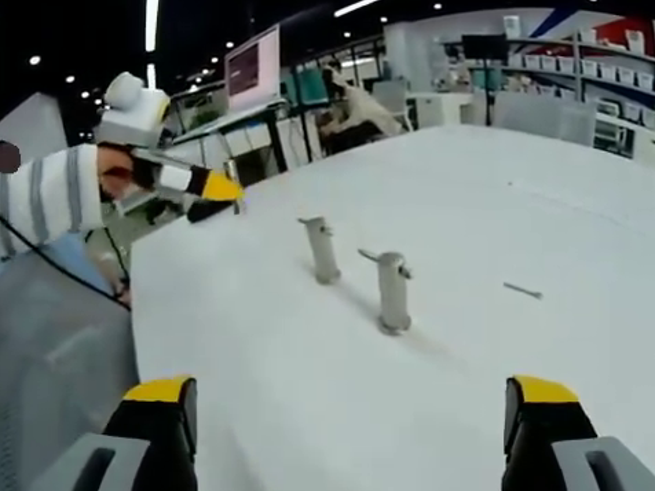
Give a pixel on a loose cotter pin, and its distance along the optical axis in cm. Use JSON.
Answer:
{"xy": [520, 290], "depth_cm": 22.3}

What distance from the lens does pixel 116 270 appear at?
0.861 metres

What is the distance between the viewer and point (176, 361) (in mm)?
229

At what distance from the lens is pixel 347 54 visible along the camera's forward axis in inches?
200.77

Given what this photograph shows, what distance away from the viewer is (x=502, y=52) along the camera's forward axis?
257.9cm

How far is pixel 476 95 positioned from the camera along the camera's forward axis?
3.256 meters

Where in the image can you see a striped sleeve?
[54, 200]

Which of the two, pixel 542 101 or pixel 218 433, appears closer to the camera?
pixel 218 433

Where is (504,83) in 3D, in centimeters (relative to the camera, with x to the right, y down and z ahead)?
(291.9, -277.1, 367.1)

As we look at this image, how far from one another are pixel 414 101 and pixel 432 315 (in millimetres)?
3667

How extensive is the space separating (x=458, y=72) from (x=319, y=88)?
3.508 m

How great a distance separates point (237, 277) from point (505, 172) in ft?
1.702

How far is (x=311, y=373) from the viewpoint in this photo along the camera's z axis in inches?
7.89

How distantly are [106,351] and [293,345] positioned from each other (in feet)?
0.681

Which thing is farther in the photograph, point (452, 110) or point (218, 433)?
point (452, 110)

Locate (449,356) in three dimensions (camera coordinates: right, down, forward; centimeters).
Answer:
(8.7, 8.1, 18.6)

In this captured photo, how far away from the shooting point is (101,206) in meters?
0.250

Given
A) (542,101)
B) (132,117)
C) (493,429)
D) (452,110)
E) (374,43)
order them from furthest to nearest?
(374,43) → (452,110) → (542,101) → (132,117) → (493,429)

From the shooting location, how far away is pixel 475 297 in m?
0.231
